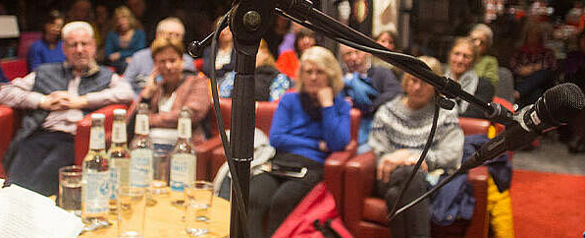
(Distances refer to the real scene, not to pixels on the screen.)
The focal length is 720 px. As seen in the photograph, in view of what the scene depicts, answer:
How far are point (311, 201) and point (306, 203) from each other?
0.03 metres

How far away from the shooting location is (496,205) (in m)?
3.67

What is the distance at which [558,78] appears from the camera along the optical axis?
22.3ft

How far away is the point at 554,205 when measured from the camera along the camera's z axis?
15.7 ft

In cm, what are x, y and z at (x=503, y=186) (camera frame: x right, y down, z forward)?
(107, 34, 367)

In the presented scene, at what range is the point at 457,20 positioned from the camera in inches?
348

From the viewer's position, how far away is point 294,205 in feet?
11.0

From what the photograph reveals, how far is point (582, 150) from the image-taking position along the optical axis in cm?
660

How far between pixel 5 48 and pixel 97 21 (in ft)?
4.02

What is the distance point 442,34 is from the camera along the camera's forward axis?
7.50 m

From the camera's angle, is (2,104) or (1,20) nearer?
(2,104)

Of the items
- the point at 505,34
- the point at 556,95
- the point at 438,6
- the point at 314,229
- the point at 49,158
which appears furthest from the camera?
the point at 505,34

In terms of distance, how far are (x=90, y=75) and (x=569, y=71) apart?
4749 millimetres

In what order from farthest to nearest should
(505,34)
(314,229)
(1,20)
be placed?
(505,34), (1,20), (314,229)

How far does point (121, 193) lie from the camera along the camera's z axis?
2.74 metres

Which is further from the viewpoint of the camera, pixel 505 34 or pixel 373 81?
pixel 505 34

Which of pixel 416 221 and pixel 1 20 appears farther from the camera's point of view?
pixel 1 20

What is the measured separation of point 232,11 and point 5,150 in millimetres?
3772

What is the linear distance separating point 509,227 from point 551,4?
10617mm

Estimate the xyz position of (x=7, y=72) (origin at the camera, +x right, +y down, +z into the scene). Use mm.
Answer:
(-2533, -418, 6371)

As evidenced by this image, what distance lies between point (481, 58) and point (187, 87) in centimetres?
261

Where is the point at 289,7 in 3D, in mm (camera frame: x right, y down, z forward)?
(-5, -168, 1068)

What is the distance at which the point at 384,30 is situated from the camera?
223 inches
